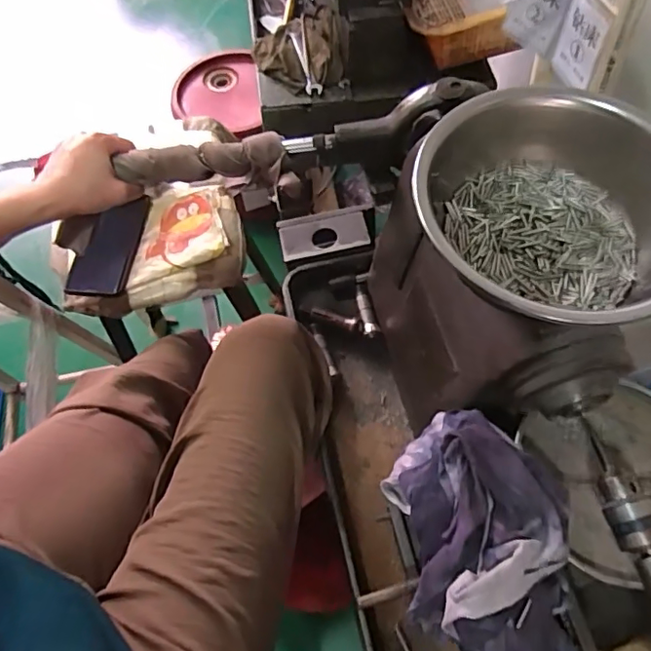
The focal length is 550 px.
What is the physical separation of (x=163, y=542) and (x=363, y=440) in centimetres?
24.8

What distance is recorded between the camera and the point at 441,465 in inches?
14.91

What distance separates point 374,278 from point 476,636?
0.443 meters

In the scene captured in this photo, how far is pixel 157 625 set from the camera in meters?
0.396

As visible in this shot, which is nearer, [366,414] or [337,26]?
[366,414]

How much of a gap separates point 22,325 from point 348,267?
3.724 ft

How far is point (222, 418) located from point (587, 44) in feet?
1.648

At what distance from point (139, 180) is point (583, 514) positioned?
48.1 centimetres

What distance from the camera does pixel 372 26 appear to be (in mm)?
797

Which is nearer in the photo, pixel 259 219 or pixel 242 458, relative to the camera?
pixel 242 458

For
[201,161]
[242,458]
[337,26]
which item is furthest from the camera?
[337,26]

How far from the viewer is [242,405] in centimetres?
49.0

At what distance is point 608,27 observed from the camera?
0.482 metres

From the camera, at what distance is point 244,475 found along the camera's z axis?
1.490ft

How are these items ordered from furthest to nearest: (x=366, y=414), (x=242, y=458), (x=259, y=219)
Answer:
(x=259, y=219) > (x=366, y=414) > (x=242, y=458)

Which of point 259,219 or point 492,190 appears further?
point 259,219

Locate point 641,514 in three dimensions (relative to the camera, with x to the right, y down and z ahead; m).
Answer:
(0.198, 0.117, 0.343)

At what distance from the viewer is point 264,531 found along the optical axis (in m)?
0.442

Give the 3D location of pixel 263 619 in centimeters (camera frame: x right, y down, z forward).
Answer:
(-4.4, 21.4, 41.9)

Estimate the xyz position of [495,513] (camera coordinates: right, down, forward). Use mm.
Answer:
(109, 118, 353)

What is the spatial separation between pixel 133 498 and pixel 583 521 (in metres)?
0.396

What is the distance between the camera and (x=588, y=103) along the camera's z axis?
377 mm

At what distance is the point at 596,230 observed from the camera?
15.08 inches
